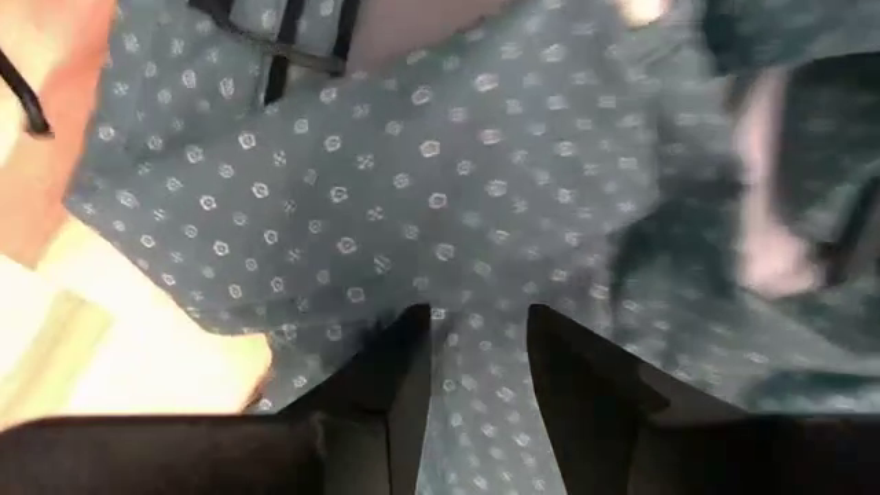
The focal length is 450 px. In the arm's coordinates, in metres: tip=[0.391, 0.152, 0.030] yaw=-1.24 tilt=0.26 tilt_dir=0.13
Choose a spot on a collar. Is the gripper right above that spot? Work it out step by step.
Collar: at (475, 294)
Spot straight below the gripper: (477, 315)
Offset right in the image ≈ -0.001 m
Offset up in the image ≈ 0.006 m
Image right, in the arm's axes = (cos(yaw), sin(yaw)) = (cos(-1.24), sin(-1.24)) = (0.325, -0.946)
Image up, in the arm's axes = (-sin(yaw), cos(yaw)) = (0.946, 0.325)
Move = offset right · image right + offset up · image up = -0.001 · (0.325, -0.946) + 0.006 · (0.946, 0.325) = (0.005, 0.003) m
New position = tip + move = (0.391, 0.152) + (0.005, 0.003) = (0.396, 0.155) m
Length of the move = √(0.005² + 0.003²) = 0.006 m
Lined up (within 0.02 m)? 0.006 < 0.02, so yes
